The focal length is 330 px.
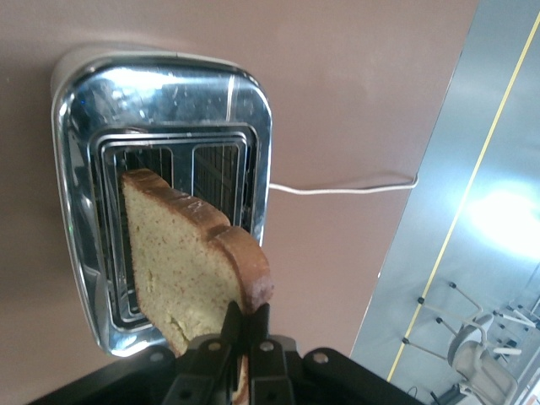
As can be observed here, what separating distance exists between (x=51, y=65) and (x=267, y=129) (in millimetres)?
233

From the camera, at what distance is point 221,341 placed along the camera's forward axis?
0.122 metres

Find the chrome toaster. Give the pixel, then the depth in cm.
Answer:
(161, 101), 21.1 cm

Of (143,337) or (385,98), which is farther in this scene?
(385,98)

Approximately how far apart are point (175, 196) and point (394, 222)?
65.9 centimetres

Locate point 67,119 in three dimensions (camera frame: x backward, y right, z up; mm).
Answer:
(-189, -120, 49)

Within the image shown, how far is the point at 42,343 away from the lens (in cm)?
42.6

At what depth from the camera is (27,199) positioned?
0.351 meters

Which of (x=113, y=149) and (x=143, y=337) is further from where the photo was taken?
(x=143, y=337)

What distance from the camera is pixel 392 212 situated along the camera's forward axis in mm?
733

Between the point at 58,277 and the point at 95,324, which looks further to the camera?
the point at 58,277

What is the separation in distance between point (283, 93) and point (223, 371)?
41.9 cm

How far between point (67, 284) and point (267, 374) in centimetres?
40.9

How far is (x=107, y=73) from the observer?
192 mm

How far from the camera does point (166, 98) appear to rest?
0.211 meters

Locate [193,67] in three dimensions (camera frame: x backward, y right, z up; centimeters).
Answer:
(-21.7, -5.2, 9.1)

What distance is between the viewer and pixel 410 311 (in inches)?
121.99

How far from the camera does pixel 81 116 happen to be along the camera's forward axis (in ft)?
0.629
